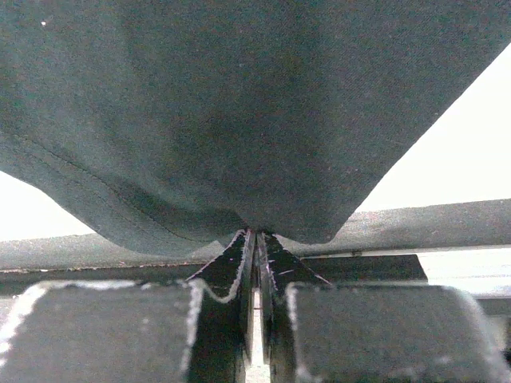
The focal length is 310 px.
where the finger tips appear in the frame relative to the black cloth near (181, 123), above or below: below
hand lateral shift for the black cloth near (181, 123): 1.1 in left
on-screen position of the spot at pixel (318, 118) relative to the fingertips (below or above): above
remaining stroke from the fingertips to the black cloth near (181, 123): 0.6 in
